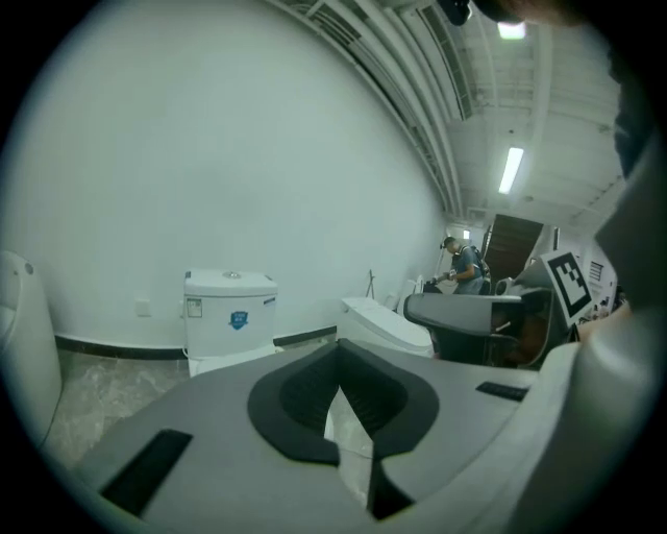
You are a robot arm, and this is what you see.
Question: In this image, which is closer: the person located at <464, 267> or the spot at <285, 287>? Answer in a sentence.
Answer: Pretty sure it's the spot at <285, 287>.

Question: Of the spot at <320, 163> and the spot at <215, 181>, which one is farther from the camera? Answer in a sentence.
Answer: The spot at <320, 163> is further away.

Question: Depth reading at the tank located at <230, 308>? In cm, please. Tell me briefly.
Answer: 45.9 cm from the camera.

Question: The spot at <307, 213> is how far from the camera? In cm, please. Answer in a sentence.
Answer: The depth is 103.3 cm.

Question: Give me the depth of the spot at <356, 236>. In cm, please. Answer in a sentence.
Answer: It's roughly 143.3 cm from the lens.

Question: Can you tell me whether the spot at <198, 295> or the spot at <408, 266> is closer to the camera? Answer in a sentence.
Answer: I'd say the spot at <198, 295>.

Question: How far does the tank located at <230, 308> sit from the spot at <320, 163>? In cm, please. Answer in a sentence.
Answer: I get 102.5 cm.

